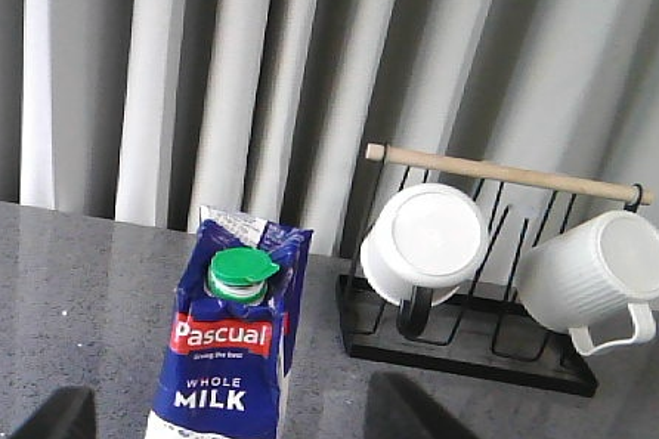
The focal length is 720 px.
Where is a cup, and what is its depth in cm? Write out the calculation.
Position in the image: (608, 265)
Opposite edges: (573, 229), (628, 344)
Size in the image = √((628 - 573)² + (344 - 229)²) = 127 px
Physical size ≈ 9.9 cm
Depth = focal length · physical size / size in the image = 720 · 9.9 / 127 = 56.1 cm
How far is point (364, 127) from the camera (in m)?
0.77
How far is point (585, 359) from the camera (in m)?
0.71
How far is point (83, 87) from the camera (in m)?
0.76
